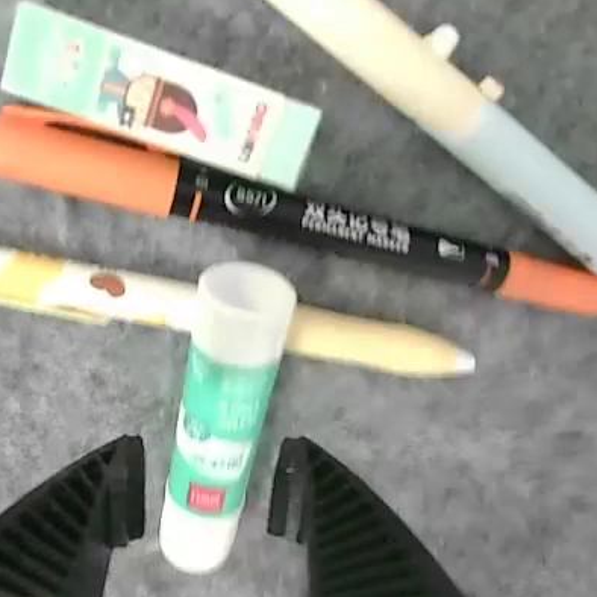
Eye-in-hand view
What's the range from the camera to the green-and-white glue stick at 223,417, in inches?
5.8 in
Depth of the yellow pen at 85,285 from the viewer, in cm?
15.5 cm
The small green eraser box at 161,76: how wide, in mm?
17 mm
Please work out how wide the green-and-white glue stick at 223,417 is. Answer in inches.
0.8 in
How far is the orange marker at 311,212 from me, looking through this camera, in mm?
150 mm
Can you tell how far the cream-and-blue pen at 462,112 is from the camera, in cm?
13.7 cm
